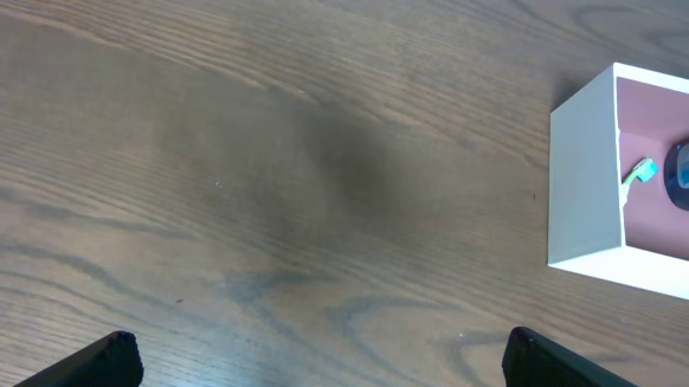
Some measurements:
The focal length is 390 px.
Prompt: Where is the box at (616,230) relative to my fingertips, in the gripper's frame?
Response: 254 millimeters to the right, 81 millimeters down, 211 millimeters forward

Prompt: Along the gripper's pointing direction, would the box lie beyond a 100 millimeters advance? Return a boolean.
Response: true

